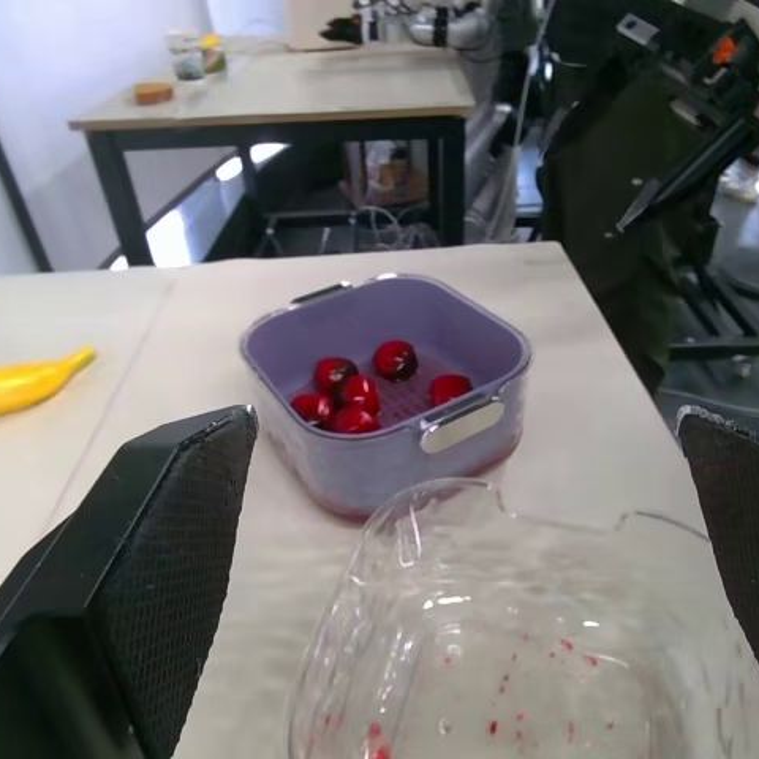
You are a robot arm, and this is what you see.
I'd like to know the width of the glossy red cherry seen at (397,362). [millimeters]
31 millimeters wide.
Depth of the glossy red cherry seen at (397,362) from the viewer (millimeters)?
Depth: 440 millimeters.
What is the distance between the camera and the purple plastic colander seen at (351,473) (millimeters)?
Its depth is about 322 millimeters.
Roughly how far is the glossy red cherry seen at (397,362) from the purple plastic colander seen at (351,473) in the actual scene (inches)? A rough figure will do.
They're about 5 inches apart.
